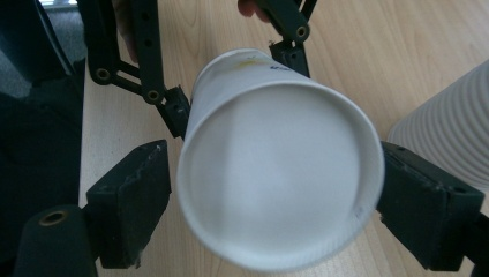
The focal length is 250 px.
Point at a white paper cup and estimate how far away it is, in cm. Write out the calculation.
Location: (250, 165)
Edges: (224, 258), (316, 85)
Apparent size = sqrt((316 - 224)**2 + (258 - 85)**2) = 196 px
Actual size ~ 6.0 cm
Distance = focal length * actual size / apparent size = 250 * 6.0 / 196 = 7.7 cm
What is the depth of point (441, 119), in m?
0.157
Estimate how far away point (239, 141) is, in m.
0.083
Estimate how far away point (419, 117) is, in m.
0.178
